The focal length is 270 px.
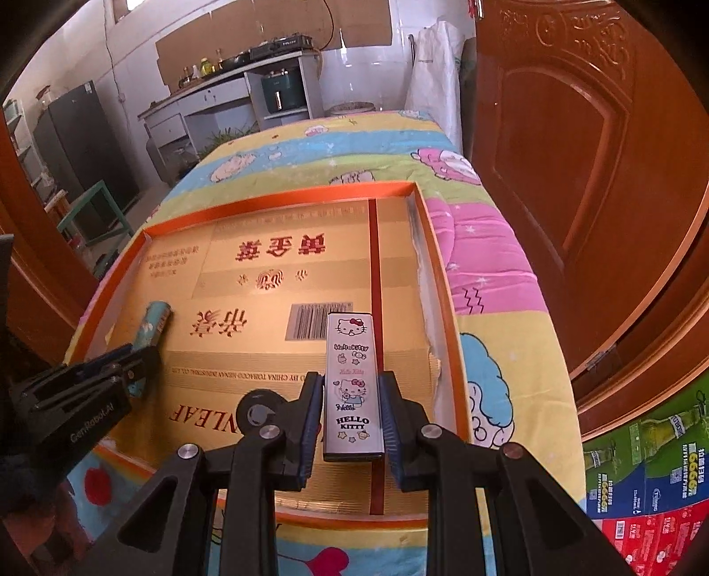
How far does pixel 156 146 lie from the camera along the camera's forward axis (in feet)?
4.199

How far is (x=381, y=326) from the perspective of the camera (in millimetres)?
161

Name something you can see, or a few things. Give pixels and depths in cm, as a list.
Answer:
- teal lighter [153,328]: 16.8 cm
- white Hello Kitty lighter [352,377]: 12.2 cm

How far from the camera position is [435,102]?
96.1 cm

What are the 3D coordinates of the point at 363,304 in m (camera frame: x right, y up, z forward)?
(0.007, 0.003, 0.172)

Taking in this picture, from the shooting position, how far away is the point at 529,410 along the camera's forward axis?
0.120 m

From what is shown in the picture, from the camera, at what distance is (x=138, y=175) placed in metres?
1.844

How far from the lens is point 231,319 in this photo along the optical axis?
17.6 cm

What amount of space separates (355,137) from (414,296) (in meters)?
0.329

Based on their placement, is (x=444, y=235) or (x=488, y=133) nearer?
(x=444, y=235)

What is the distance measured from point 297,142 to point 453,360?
42.5cm

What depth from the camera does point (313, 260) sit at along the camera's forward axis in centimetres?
19.6

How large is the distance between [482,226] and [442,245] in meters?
0.052

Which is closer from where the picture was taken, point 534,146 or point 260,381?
point 260,381

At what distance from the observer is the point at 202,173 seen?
1.308 feet

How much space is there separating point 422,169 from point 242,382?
0.282 metres

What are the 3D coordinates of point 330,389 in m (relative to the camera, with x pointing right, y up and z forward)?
(-0.009, -0.036, 0.118)

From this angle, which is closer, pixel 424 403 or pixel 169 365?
pixel 424 403
